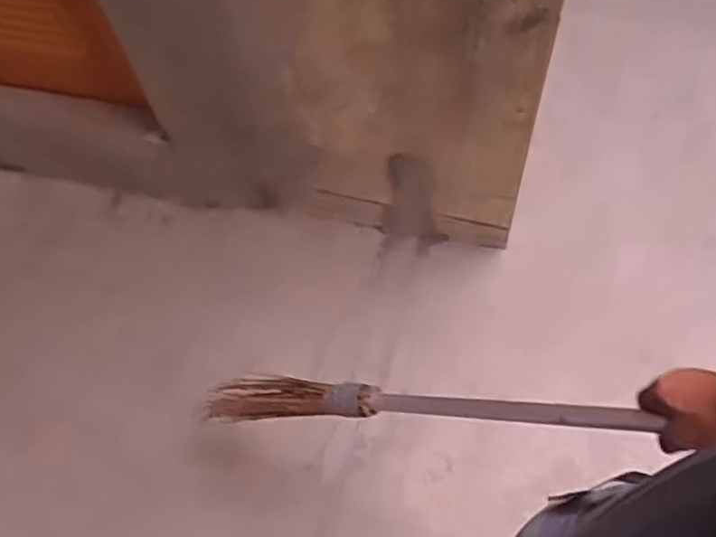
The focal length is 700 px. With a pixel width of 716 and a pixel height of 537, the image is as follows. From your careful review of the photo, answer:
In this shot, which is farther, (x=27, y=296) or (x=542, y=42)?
(x=27, y=296)

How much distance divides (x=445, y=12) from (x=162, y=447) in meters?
1.02

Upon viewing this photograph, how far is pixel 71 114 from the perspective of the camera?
61.13 inches

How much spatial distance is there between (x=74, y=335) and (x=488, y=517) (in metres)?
1.09

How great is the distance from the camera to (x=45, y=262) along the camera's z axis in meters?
1.71

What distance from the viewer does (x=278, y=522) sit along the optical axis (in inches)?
55.63

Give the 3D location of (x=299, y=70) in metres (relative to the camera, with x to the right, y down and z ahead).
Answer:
(-0.107, -0.362, 1.278)

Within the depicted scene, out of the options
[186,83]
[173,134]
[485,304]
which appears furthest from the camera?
[485,304]

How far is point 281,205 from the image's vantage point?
5.442 ft

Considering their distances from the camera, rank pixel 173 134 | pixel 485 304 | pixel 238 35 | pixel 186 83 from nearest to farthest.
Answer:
pixel 238 35 < pixel 186 83 < pixel 173 134 < pixel 485 304

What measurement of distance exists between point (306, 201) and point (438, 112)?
46.6 centimetres

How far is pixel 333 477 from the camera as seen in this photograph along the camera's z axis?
4.703ft

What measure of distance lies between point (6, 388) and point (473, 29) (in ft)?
3.80

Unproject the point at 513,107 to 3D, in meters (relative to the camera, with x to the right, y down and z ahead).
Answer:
(0.267, -0.278, 1.201)

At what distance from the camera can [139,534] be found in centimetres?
142.4

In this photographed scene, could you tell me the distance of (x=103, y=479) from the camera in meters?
1.44

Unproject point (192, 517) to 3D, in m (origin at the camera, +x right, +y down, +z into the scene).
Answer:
(-0.340, 0.510, 1.431)

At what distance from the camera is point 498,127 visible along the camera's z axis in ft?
4.11

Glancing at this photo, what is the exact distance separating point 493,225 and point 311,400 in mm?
649

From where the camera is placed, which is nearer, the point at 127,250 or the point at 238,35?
the point at 238,35

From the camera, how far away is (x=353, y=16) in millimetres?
1117

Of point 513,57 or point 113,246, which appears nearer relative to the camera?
point 513,57

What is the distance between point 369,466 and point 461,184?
0.61 m
